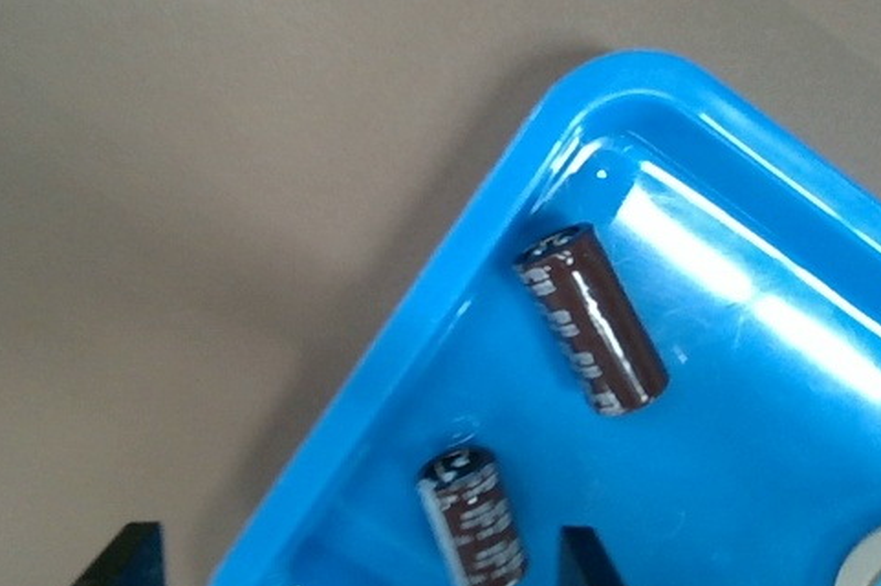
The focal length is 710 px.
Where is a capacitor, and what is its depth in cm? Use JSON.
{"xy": [572, 281], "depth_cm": 22.5}
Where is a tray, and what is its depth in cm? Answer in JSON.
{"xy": [815, 332], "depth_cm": 25.6}
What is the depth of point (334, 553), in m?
0.279
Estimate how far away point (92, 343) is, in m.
0.264
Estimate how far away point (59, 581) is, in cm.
28.7
